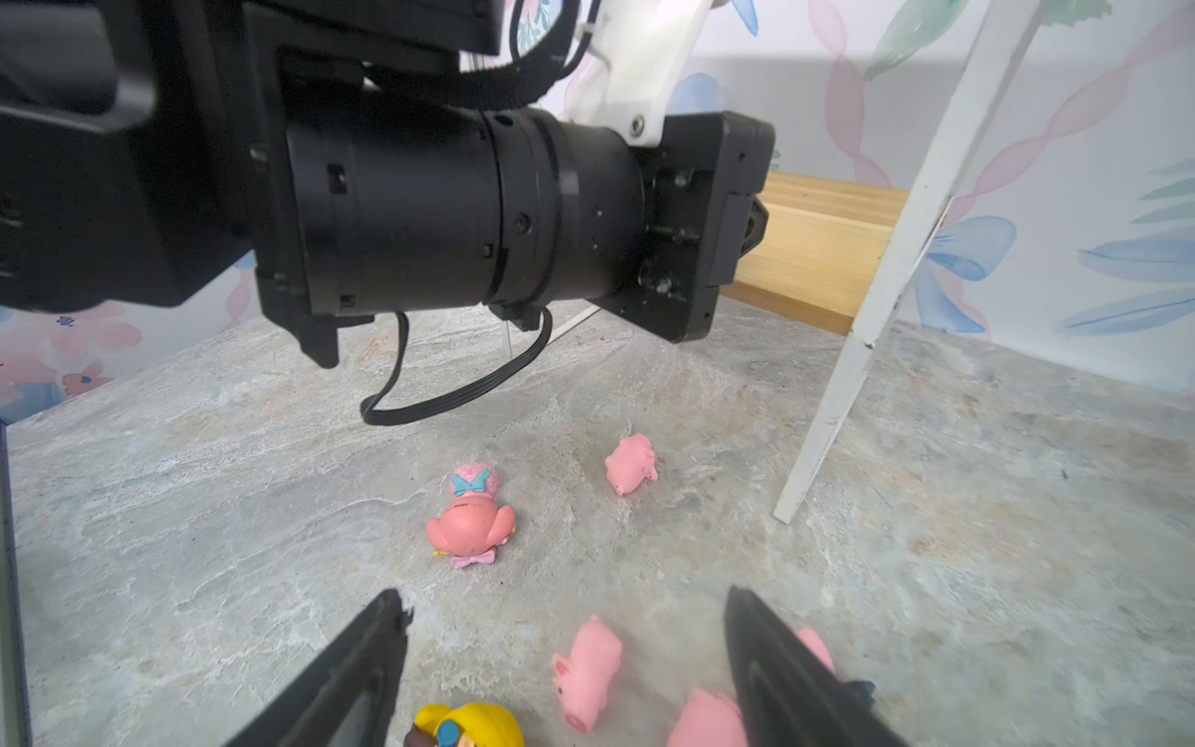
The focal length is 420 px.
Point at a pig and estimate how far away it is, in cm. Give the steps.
Position in the image: (587, 670)
Edges: (552, 661), (610, 682)
Apparent span = √((610 - 552)² + (682 - 661)²) = 62 px
Actual span ≈ 3.1 cm
Distance from the camera = focal length × actual span / apparent span = 420 × 3.1 / 62 = 21.0 cm
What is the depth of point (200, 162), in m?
0.095
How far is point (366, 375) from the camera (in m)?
0.457
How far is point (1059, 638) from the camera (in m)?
0.239
